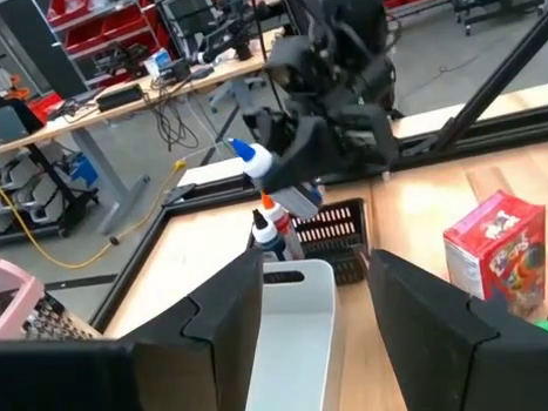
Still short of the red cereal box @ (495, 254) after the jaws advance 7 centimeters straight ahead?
Yes.

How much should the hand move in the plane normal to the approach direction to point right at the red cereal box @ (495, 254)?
Right: 15.6 centimeters and down: 8.4 centimeters.

